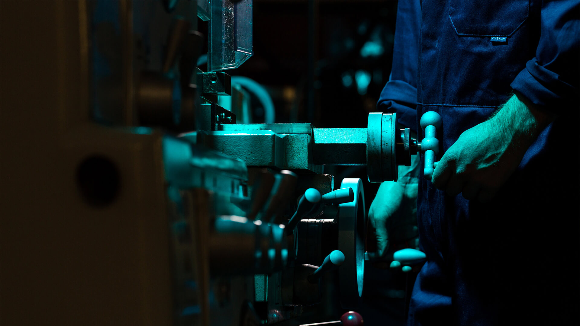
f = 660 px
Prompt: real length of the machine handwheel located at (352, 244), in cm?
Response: 16.9 cm

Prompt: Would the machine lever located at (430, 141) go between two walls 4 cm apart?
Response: Yep

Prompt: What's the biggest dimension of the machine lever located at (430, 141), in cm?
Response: 10.1 cm

